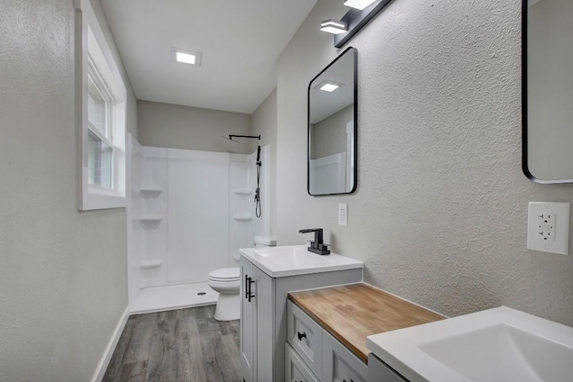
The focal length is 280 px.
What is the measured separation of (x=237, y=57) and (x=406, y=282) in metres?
2.46

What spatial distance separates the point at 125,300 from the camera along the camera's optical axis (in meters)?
2.71

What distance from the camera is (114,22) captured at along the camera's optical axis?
2.15 meters

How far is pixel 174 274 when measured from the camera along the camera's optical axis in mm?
3814

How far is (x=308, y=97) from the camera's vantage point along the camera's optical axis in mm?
2005

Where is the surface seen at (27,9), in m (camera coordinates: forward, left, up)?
(0.95, 0.89, 0.62)

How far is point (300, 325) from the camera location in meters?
1.11

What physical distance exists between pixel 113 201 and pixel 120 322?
112 cm

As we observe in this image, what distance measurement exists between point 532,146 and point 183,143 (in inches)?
155

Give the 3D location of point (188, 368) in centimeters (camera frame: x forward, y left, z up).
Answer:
(198, 70, -127)

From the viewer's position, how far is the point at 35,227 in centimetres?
100

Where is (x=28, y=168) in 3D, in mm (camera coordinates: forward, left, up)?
(952, 890, 76)

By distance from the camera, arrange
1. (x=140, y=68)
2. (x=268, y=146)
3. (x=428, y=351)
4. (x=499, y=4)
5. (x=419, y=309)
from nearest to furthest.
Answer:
(x=428, y=351)
(x=499, y=4)
(x=419, y=309)
(x=140, y=68)
(x=268, y=146)

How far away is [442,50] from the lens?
3.29 feet

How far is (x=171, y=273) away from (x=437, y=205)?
12.1ft

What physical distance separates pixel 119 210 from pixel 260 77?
1.98 metres

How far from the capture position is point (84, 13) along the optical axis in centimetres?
147

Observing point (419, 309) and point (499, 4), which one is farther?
point (419, 309)

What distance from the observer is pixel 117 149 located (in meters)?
2.61

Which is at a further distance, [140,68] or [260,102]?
[260,102]

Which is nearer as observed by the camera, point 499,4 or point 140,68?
point 499,4

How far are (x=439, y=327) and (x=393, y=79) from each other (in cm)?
101

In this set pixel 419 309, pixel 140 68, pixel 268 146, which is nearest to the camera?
pixel 419 309
